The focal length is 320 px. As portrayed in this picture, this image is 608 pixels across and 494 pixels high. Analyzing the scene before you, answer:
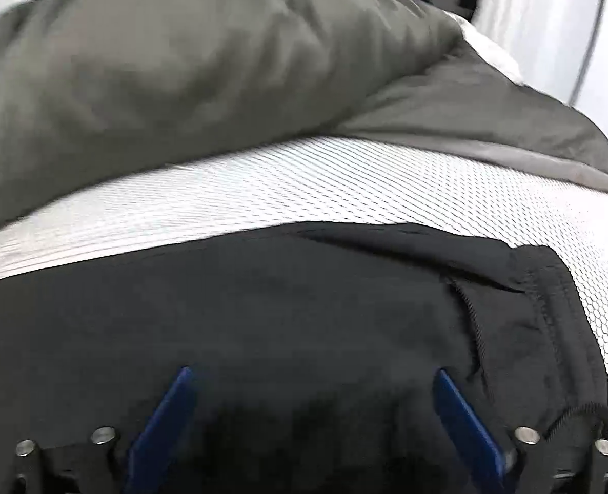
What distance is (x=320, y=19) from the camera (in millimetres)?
278

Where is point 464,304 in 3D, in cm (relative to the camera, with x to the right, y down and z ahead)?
(9.3, 3.1, 16.3)

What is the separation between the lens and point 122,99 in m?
0.250

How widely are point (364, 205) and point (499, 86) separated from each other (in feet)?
1.168

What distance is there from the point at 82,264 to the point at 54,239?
9.0 cm

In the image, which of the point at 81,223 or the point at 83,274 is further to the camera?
the point at 81,223

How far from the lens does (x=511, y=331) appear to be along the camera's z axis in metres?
0.148

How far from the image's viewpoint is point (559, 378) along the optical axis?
0.399 ft

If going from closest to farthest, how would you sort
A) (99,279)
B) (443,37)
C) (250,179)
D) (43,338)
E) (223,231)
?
(43,338), (99,279), (223,231), (250,179), (443,37)

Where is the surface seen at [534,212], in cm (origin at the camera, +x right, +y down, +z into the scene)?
(25.2, -4.5, 27.8)

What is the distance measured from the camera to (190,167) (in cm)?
31.8

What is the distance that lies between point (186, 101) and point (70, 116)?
131 mm

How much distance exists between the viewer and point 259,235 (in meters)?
0.215

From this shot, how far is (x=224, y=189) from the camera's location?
29.1 centimetres

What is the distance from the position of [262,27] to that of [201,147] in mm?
145

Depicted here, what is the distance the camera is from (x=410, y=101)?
1.157 feet

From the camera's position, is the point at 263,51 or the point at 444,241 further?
the point at 263,51

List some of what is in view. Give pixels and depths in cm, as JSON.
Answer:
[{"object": "stitched hem", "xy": [552, 301], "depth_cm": 15.9}]
